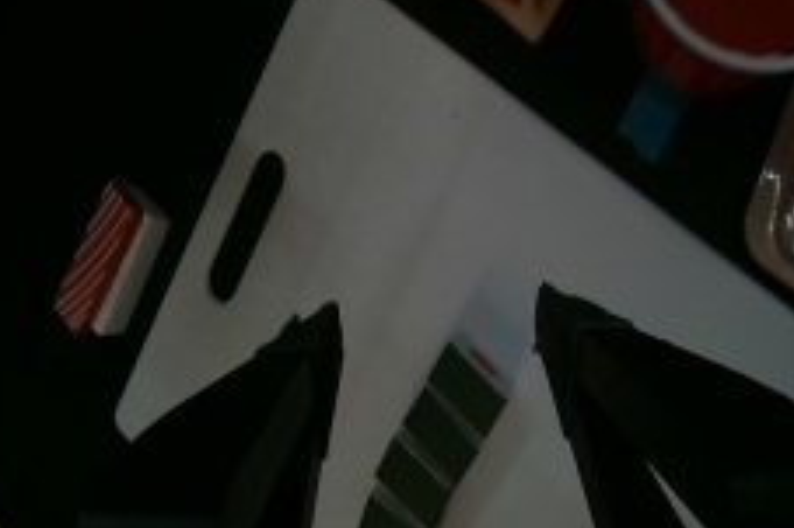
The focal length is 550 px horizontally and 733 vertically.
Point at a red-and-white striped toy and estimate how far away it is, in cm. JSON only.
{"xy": [110, 257], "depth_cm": 36.0}
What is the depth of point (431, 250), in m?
0.338
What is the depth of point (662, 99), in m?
0.300
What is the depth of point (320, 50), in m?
0.360
